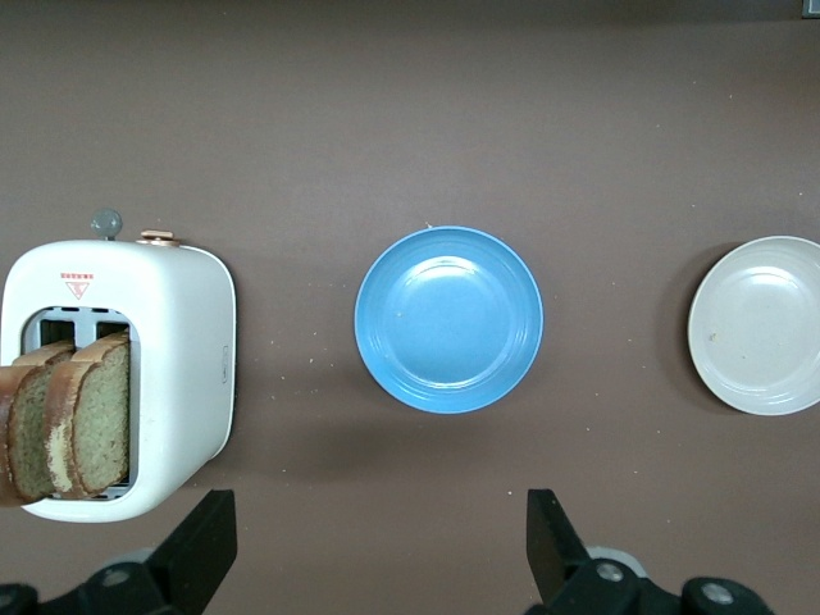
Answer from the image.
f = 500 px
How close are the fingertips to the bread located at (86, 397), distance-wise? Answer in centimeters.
26.8 centimeters
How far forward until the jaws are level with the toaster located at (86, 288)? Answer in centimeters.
21.3 centimeters
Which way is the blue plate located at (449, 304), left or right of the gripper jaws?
right
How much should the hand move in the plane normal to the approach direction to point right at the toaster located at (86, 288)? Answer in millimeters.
238 millimeters left; 62 millimeters up
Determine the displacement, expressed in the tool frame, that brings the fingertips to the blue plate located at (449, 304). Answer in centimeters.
4.7 centimeters right; 3.8 centimeters up; 38.1 centimeters forward
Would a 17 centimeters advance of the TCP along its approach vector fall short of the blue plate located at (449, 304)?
yes
